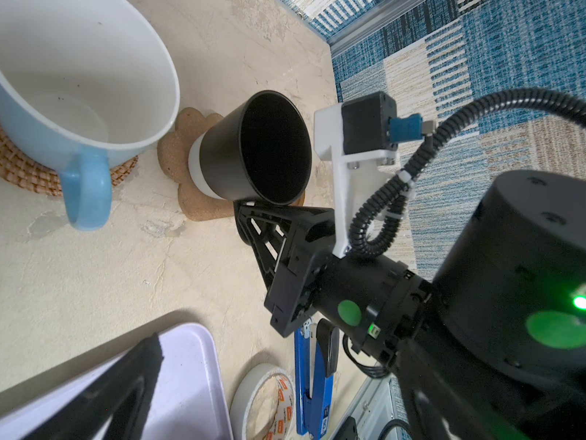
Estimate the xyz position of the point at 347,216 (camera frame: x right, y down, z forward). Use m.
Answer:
(0.033, -0.003, 0.157)

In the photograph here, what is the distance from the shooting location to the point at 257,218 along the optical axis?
0.217 meters

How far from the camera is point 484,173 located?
486mm

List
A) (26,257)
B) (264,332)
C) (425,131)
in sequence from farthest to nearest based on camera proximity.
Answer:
(264,332) > (26,257) > (425,131)

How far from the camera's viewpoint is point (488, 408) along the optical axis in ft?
0.217

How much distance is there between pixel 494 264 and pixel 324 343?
0.958ft

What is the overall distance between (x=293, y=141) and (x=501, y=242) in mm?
195

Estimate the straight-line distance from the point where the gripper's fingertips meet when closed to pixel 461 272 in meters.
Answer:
0.085

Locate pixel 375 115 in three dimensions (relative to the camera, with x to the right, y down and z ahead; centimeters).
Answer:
(4.6, -5.6, 14.1)

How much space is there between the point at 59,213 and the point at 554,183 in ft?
0.965

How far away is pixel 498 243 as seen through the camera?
0.095 meters

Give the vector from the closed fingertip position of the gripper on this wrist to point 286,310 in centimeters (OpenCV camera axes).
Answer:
(0.2, 0.5, 6.0)

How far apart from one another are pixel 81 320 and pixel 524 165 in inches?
25.47

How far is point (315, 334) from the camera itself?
1.193 feet

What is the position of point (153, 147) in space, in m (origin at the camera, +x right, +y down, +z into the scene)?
(-0.141, -0.068, 0.237)

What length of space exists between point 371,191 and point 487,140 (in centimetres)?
46.2

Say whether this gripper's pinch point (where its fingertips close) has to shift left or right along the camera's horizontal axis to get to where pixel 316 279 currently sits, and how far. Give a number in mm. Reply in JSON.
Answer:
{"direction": "right", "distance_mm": 22}

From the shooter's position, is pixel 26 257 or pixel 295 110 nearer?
pixel 26 257

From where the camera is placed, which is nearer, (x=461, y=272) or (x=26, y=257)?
(x=461, y=272)

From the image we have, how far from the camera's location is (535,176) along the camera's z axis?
11.1cm

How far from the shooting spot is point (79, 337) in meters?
0.181

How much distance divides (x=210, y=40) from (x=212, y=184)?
20.0 centimetres

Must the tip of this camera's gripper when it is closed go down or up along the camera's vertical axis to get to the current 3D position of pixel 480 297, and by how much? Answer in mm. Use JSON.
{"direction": "up", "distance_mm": 20}

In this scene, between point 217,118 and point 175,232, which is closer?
point 175,232

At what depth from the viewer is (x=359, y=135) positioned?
0.147m

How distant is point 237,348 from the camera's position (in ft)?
0.962

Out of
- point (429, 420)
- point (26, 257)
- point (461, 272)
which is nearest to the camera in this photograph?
point (429, 420)
